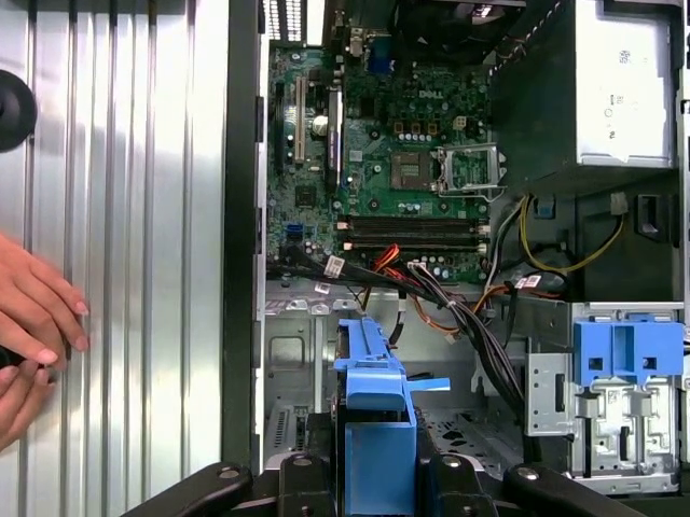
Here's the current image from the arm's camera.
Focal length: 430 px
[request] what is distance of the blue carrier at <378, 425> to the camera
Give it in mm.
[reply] 121 millimetres.
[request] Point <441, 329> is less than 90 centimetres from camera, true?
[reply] Yes.
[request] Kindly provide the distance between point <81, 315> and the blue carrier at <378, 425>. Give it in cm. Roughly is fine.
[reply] 42 centimetres.
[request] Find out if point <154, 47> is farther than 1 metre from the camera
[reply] No.
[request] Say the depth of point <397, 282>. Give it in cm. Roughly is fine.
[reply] 38 centimetres.
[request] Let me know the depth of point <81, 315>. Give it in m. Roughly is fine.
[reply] 0.44 metres.
